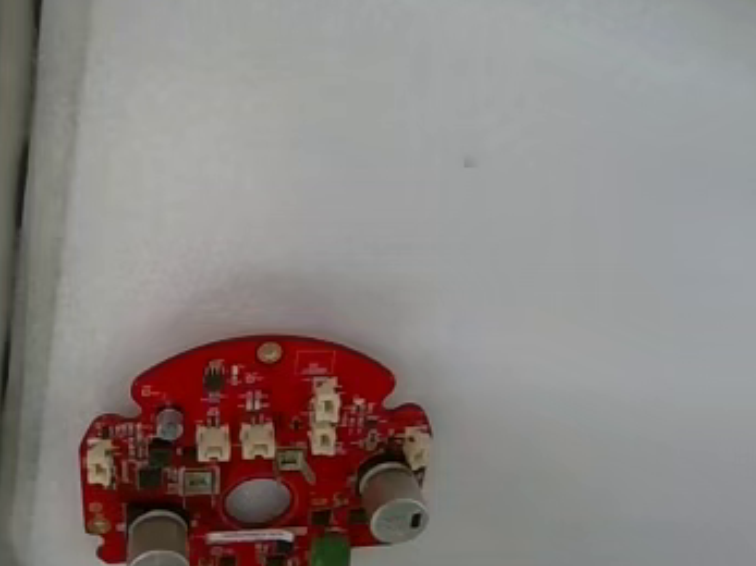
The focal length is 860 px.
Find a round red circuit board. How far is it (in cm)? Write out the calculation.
Location: (310, 425)
Opposite edges: (81, 465), (425, 465)
Size in the image = 425 - 81 = 344 px
Real size ≈ 8.8 cm
Distance from the camera = focal length × real size / size in the image = 860 × 8.8 / 344 = 22.0 cm
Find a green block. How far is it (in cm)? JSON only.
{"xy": [327, 560], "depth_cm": 23.8}
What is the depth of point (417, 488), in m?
0.225
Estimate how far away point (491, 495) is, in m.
0.257
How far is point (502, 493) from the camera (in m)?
0.258
